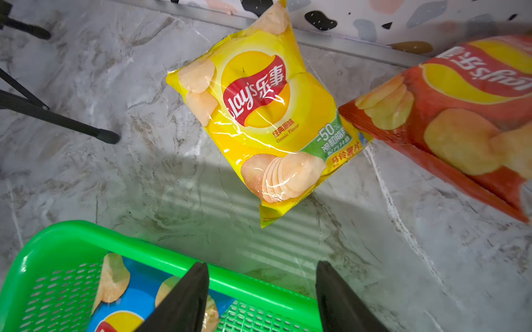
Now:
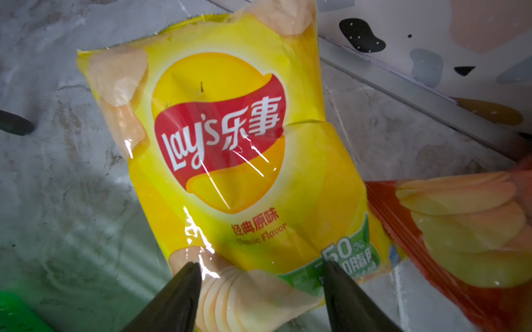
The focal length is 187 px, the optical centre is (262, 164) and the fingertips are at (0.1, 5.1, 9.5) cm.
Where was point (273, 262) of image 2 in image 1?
[295, 144]
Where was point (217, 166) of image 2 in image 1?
[259, 105]
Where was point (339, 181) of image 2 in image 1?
[319, 96]
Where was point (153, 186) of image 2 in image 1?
[224, 131]
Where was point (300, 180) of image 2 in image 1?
[300, 101]
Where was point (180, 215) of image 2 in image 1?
[242, 142]
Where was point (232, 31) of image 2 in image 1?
[251, 39]
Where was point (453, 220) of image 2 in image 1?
[380, 103]
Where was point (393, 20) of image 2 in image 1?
[336, 6]
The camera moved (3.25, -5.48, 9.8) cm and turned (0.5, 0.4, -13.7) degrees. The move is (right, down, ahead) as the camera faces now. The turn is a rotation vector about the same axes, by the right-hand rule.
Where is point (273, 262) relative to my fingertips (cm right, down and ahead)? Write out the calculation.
Same point in image 1: (295, 144)
Lens distortion: small, but non-square pixels can throw off triangulation
Estimated depth ≈ 9.4 cm
Right of the camera ≈ 0.5 cm
Down from the camera ≈ 4.6 cm
Offset = (right, down, depth) - fingertips = (0.5, 4.6, 9.4) - (0.1, 5.1, 9.5) = (0.4, -0.5, -0.1) cm
Would the fingertips close on that exact spot? yes
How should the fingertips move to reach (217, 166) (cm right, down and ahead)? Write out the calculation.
Same point in image 1: (259, 105)
Lens distortion: small, but non-square pixels can throw off triangulation
Estimated depth ≈ 9.5 cm
Right of the camera = (x - centre x) * depth / focal length = (217 - 262) * 9.5 / 187 = -2.3 cm
Down from the camera = (y - centre y) * depth / focal length = (166 - 164) * 9.5 / 187 = 0.1 cm
Offset = (right, down, depth) - fingertips = (-2.3, 0.1, 9.5) - (0.1, 5.1, 9.5) = (-2.4, -5.0, 0.0) cm
Would the fingertips close on that exact spot? no
